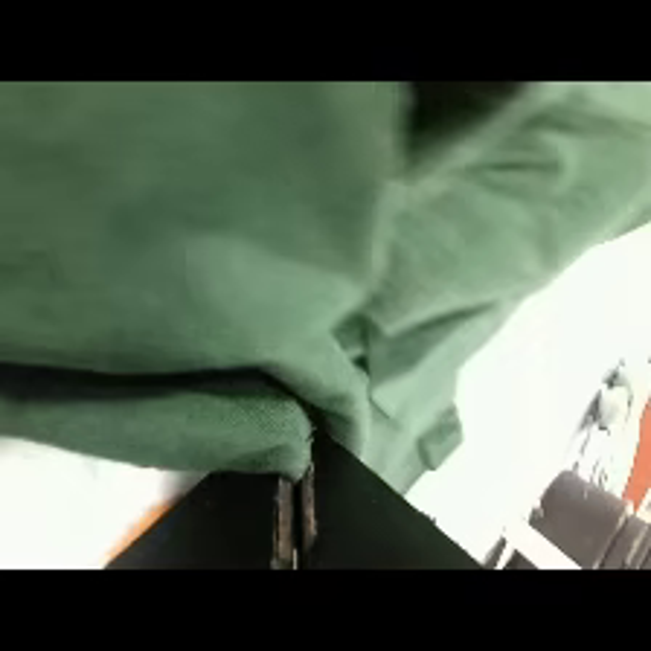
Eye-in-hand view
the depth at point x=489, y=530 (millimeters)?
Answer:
567 mm
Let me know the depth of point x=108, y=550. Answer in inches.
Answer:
7.0 in
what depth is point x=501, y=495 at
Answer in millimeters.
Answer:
549 mm
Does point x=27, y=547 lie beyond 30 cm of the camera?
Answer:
no
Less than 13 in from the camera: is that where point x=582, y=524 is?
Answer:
no
